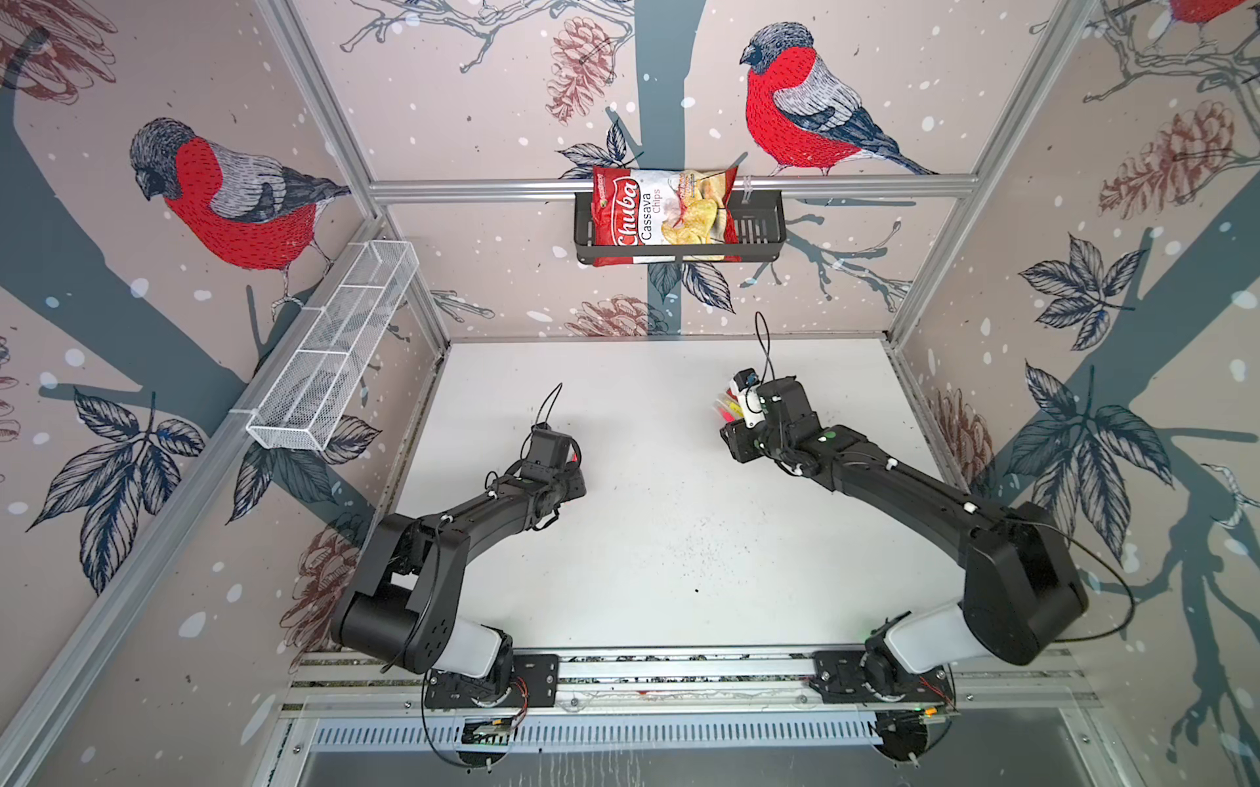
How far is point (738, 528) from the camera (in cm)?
90.8
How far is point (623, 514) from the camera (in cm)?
95.3
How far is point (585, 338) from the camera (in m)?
1.28
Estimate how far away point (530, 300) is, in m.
1.20
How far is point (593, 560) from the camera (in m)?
0.87
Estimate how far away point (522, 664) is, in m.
0.76
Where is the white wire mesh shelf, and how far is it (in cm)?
(368, 290), 89.2 cm
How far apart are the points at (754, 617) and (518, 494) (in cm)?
47.3
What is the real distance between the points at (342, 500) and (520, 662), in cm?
44.6
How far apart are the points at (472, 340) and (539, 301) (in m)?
0.23
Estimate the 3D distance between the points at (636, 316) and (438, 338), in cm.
51.4
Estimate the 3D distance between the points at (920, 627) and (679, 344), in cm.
83.6
